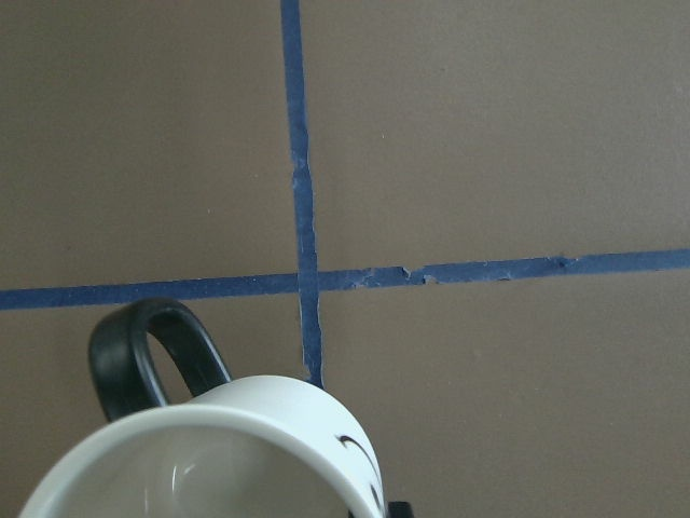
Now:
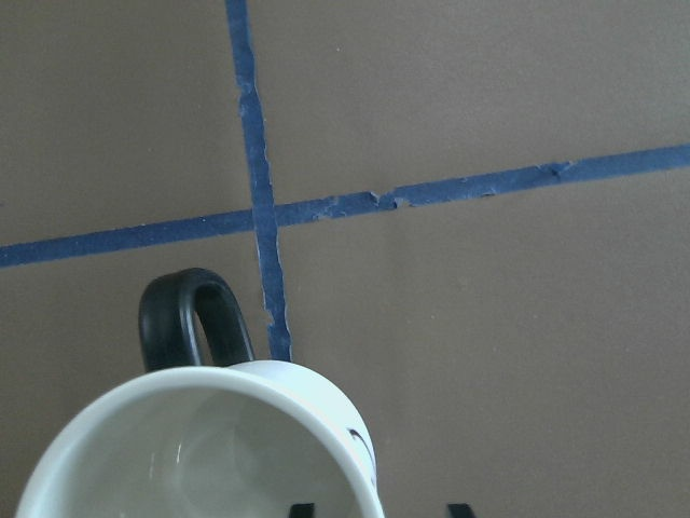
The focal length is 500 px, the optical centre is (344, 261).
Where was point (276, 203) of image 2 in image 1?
[319, 270]
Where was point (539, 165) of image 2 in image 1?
[549, 257]
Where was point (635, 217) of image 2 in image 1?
[626, 309]
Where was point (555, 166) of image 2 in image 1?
[563, 259]
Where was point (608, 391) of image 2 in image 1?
[592, 457]
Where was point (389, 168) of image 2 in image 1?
[421, 248]
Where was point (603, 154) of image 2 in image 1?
[604, 252]
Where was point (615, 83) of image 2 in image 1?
[619, 191]
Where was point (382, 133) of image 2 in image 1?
[416, 216]
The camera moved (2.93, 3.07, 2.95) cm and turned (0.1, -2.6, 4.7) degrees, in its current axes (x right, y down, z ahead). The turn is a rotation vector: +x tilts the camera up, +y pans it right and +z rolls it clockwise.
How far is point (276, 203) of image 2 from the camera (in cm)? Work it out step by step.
In image 1: (319, 270)
Lens distortion: small
Corrected for the turn = (319, 270) rotated by (-0.1, 2.6, -4.7) degrees = (343, 272)
Shift in y = 272 - 203 = 69 px
Pixels from centre = 272 - 261 = 11 px
Depth = (focal length * move down - pixels from centre * move ahead) / shift = (500 * 3.07 - 11 * 2.95) / 69 = (1535 - 32.45) / 69 = 1502.55 / 69 = 21.8 cm
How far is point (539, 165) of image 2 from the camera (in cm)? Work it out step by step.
In image 1: (549, 257)
Lens distortion: small
Corrected for the turn = (549, 257) rotated by (-0.1, 2.6, -4.7) degrees = (575, 240)
Shift in y = 240 - 165 = 75 px
Pixels from centre = 240 - 261 = -21 px
Depth = (focal length * move down - pixels from centre * move ahead) / shift = (500 * 3.07 - (-21) * 2.95) / 75 = (1535 - (-61.95)) / 75 = 1596.95 / 75 = 21.3 cm
